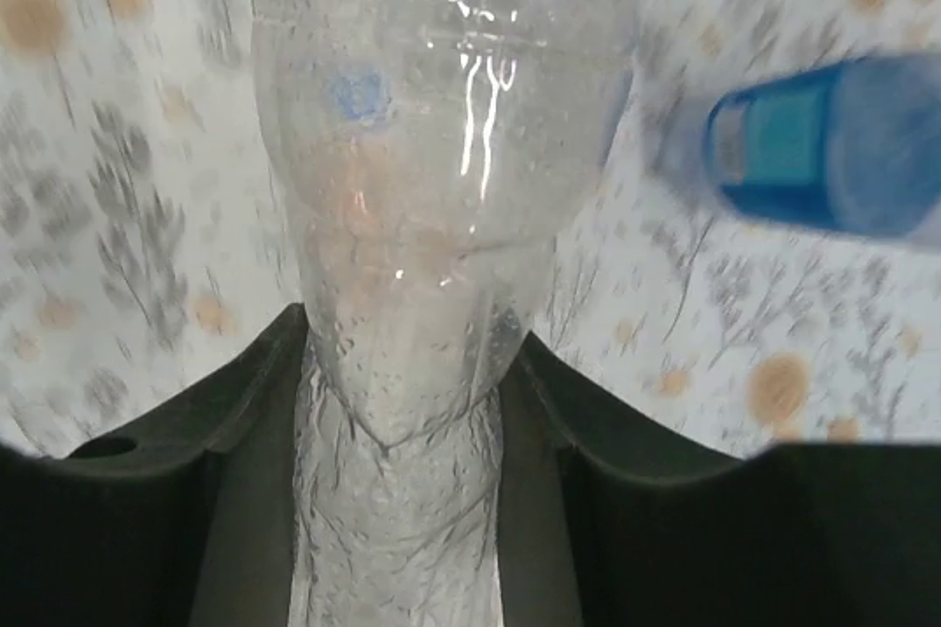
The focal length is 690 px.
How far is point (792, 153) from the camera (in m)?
0.252
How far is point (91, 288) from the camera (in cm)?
28.4
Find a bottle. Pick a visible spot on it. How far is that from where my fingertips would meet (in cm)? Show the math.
Where the fingertips would meet: pixel (400, 320), depth ≈ 14.9 cm
Bottle: pixel (849, 146), depth ≈ 22.8 cm
Forward = object depth − fingertip depth = 22.8 − 14.9 = 7.9 cm
Right of the fingertips ≈ 14.9 cm
Down from the fingertips ≈ -4.8 cm
Total distance = √(forward² + right² + down²) = √(7.9² + 14.9² + (-4.8)²) = 17.5 cm
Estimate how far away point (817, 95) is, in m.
0.243
